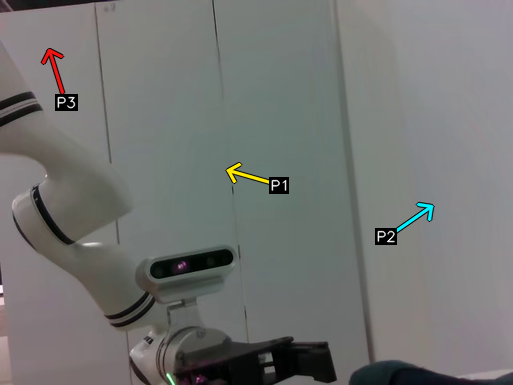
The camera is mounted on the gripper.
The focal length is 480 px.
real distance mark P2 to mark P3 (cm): 111
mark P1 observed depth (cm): 141
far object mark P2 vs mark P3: mark P3
